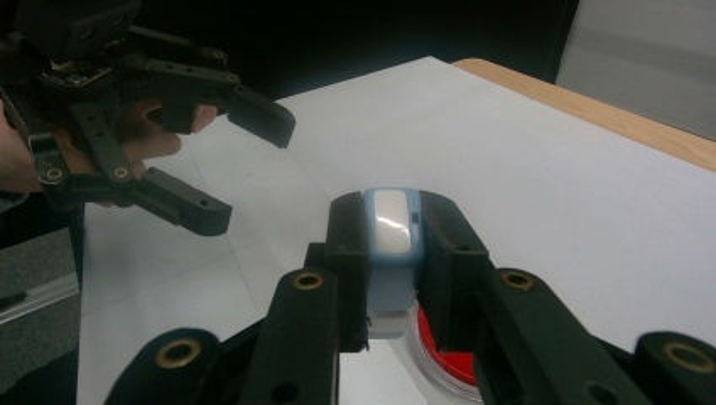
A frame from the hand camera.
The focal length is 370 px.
Comparing the spot at (338,252) with the spot at (542,184), the object at greater depth is the spot at (542,184).
The spot at (392,93) and the spot at (542,184) are 23.8 centimeters apart.
The nearer to the camera, of the spot at (392,93) and the spot at (100,319), is the spot at (100,319).
The scene depth at the spot at (713,124) is 125.6 centimeters.
The scene depth at the spot at (17,272) is 120.7 centimeters.
As the crow flies, the spot at (17,272) to the spot at (338,252) is 160.8 centimeters.
The spot at (433,353) lies at roughly 19.9 centimeters from the camera.
